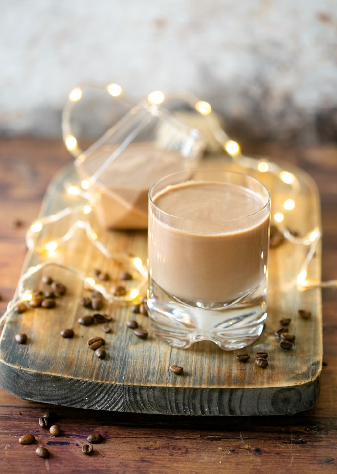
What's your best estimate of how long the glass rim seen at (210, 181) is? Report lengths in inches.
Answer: 2.8
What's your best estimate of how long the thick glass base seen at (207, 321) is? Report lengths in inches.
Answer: 2.6
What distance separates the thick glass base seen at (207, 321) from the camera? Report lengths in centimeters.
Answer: 50.5
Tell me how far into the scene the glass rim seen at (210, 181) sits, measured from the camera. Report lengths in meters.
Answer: 0.535
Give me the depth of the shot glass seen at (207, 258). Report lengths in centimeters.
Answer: 48.6
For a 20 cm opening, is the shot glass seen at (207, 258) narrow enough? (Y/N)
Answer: Y
